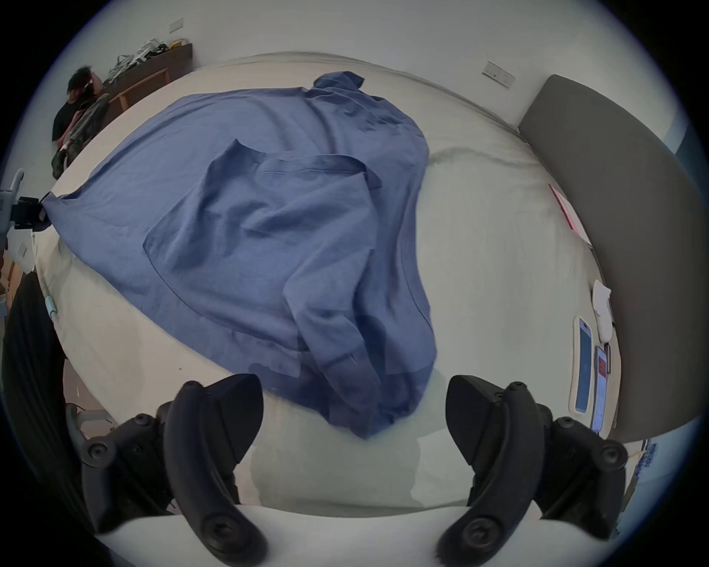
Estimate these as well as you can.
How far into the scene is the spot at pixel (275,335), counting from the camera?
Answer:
135 millimeters
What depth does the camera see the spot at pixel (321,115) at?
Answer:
268 millimeters
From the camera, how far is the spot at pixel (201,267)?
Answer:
149 millimeters
